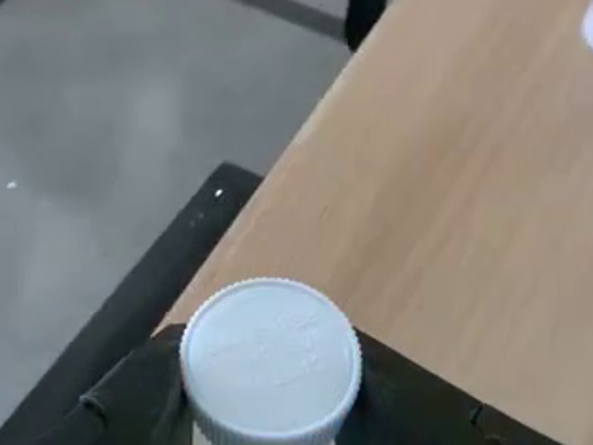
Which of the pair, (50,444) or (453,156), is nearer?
(50,444)

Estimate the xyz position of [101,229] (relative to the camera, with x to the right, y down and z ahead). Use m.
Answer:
(-0.420, 0.014, 1.281)

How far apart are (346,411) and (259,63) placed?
147.5 cm

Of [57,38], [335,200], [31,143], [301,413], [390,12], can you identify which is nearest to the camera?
[301,413]

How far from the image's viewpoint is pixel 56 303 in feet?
3.938

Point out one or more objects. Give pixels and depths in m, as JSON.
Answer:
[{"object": "shelf", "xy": [592, 187], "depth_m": 0.213}]

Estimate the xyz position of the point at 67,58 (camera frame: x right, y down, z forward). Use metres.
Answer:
(-0.585, -0.420, 1.520)

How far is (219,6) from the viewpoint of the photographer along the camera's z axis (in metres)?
1.595

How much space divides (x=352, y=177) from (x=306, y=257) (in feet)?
0.112

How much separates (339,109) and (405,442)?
171 mm

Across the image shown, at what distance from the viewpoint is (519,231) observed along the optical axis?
20.5 cm

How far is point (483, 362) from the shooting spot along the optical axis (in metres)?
0.184

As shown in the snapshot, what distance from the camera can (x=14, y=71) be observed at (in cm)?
150.1

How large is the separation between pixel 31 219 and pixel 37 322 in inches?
9.69

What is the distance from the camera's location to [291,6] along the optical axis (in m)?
1.595

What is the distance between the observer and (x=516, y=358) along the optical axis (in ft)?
0.606

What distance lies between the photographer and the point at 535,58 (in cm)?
24.0

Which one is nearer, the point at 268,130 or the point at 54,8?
the point at 268,130
